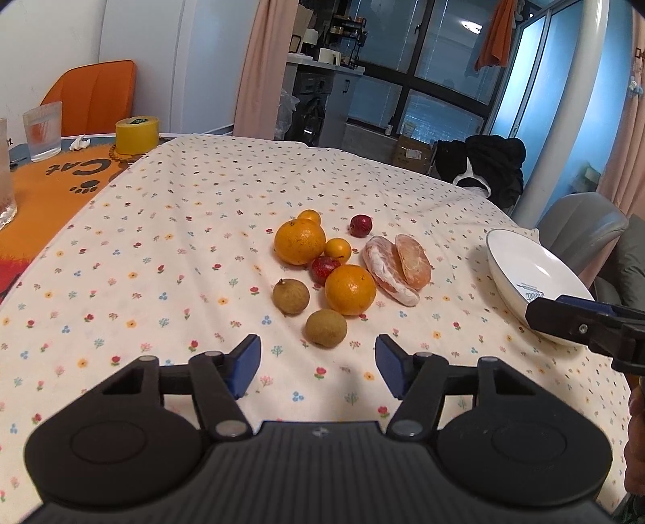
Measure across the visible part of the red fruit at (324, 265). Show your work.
Physical size ≈ 2.4 cm
Edges: (312, 279), (331, 257)
Size in the image = sqrt((331 - 312)^2 + (279 - 257)^2) = 29 px
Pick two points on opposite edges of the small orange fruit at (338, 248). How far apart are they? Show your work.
Physical size ≈ 2.4 cm
Edges: (327, 242), (350, 255)
Size in the image = sqrt((350 - 327)^2 + (255 - 242)^2) = 26 px
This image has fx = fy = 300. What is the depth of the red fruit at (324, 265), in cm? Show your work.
Distance = focal length * physical size / size in the image = 300 * 2.4 / 29 = 24.8 cm
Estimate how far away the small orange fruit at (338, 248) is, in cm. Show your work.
Distance = focal length * physical size / size in the image = 300 * 2.4 / 26 = 27.7 cm
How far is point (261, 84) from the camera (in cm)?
107.9
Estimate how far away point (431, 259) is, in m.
0.329
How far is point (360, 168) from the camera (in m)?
0.496
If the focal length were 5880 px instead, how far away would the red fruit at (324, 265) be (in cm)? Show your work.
Distance = focal length * physical size / size in the image = 5880 * 2.4 / 29 = 486.6 cm
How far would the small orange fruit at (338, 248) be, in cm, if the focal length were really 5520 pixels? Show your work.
Distance = focal length * physical size / size in the image = 5520 * 2.4 / 26 = 509.5 cm
